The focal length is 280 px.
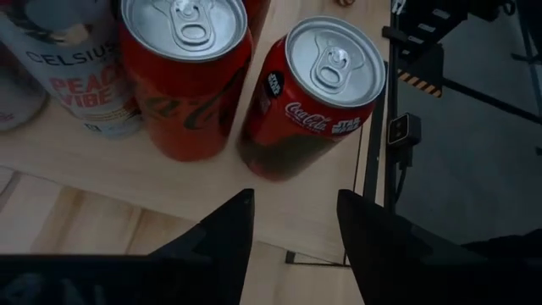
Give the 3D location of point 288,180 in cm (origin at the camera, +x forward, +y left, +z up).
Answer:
(24.1, -1.4, -2.3)

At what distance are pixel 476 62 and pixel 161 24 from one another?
2.578 m

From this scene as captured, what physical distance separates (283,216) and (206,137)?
9.3 cm

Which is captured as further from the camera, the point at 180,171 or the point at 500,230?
the point at 500,230

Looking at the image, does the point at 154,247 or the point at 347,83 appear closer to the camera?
the point at 347,83

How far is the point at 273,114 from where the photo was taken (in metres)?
0.148

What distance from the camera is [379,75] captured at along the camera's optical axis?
0.142 metres

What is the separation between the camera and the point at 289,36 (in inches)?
5.35

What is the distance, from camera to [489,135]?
70.51 inches

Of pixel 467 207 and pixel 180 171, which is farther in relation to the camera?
pixel 467 207

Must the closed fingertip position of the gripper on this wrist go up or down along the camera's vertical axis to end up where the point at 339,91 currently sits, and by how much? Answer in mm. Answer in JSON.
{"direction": "up", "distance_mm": 49}

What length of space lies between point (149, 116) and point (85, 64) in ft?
0.136

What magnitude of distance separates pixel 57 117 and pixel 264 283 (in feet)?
0.911

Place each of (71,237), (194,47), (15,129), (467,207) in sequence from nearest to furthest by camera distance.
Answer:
(194,47), (15,129), (71,237), (467,207)

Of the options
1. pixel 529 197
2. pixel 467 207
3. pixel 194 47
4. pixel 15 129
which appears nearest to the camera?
pixel 194 47

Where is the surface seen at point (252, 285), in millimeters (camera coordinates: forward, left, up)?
(336, 25, -161)

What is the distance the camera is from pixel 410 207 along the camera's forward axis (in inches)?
55.83

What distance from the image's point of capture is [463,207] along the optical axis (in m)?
1.514

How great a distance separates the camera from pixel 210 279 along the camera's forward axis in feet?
0.180

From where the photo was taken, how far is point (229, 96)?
0.148m

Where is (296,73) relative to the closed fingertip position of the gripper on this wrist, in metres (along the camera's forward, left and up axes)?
(0.021, -0.001, 0.058)

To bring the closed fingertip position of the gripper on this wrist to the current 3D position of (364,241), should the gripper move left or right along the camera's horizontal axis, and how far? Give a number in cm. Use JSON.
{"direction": "right", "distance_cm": 1.7}

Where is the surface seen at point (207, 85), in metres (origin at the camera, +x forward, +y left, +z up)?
(0.128, 0.031, 0.032)

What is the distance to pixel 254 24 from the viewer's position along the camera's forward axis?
0.573 feet

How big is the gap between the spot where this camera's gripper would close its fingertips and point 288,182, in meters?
0.131

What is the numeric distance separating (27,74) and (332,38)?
7.75 inches

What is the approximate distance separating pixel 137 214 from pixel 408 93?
1790mm
